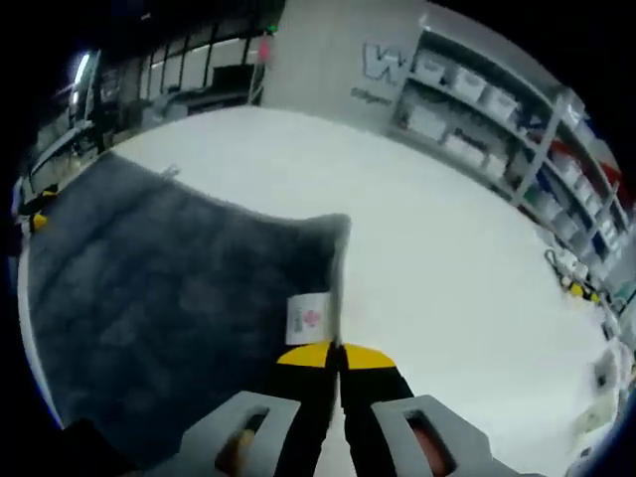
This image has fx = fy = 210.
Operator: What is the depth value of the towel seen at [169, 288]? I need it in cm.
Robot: About 13.4 cm from the camera.
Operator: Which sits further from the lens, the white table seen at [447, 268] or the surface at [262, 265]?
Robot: The white table seen at [447, 268], by depth.
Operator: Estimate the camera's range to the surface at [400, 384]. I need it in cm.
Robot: It's 6.8 cm away.
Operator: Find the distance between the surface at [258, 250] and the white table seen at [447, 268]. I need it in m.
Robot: Roughly 0.223 m.
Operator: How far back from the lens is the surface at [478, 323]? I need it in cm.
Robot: I'd estimate 18.4 cm.
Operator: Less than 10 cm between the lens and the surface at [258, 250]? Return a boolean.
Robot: False
